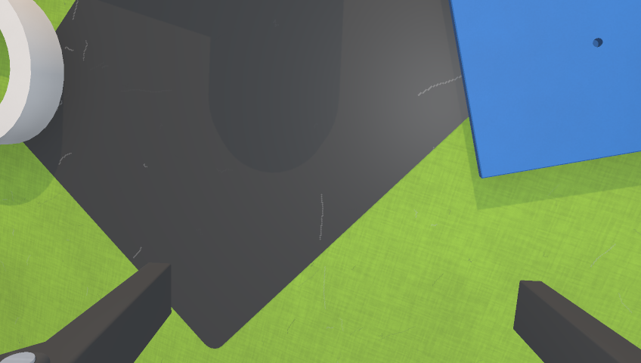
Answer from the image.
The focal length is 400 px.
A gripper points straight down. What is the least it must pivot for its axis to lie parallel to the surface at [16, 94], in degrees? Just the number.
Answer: 90
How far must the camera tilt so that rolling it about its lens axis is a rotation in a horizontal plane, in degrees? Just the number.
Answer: 16
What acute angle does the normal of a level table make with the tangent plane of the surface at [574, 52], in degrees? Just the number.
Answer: 90
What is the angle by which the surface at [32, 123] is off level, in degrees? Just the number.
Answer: 90
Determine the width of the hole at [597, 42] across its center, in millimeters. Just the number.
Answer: 4
